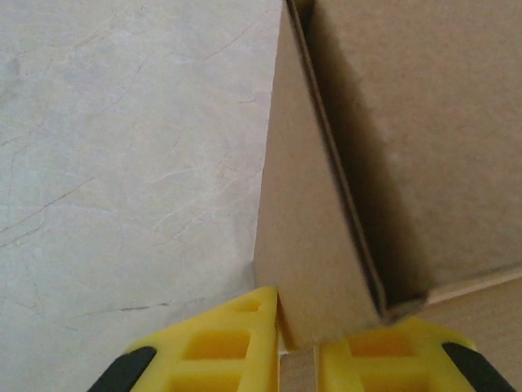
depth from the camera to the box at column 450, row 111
roughly 1.6 in
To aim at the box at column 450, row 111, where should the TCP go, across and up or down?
right by 0.6 in / up by 2.4 in
